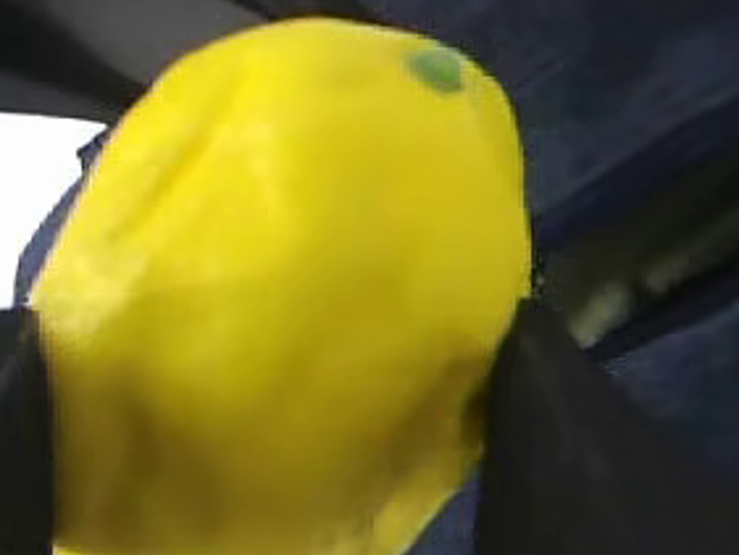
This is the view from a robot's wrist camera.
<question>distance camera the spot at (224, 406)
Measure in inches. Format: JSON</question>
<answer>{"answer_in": 4.4}</answer>
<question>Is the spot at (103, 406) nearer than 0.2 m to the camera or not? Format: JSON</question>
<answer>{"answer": true}</answer>
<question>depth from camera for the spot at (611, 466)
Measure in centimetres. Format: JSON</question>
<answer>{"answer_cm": 9.2}</answer>
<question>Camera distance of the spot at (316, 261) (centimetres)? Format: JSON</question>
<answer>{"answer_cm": 11.1}</answer>
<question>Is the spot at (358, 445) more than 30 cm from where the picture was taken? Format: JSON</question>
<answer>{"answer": false}</answer>
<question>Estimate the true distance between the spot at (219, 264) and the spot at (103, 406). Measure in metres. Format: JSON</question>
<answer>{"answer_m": 0.016}</answer>
